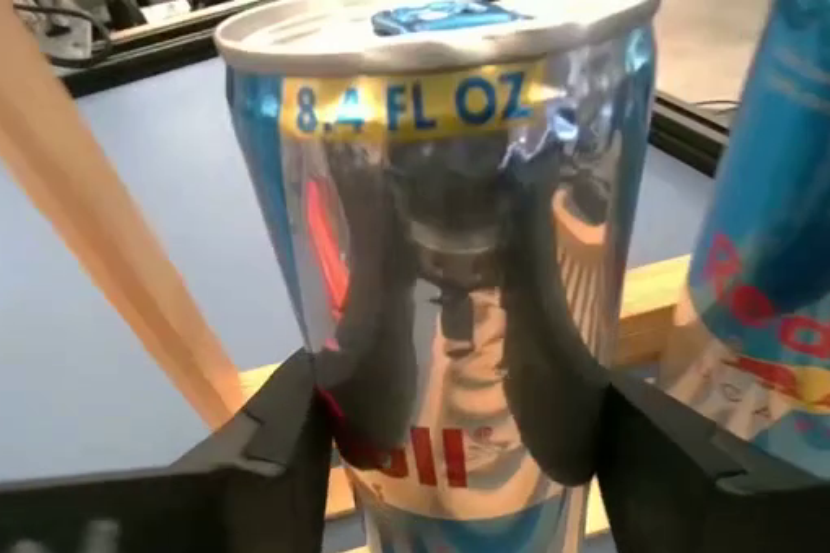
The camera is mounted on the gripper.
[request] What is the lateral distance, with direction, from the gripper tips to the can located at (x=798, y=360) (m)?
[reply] right: 0.063 m
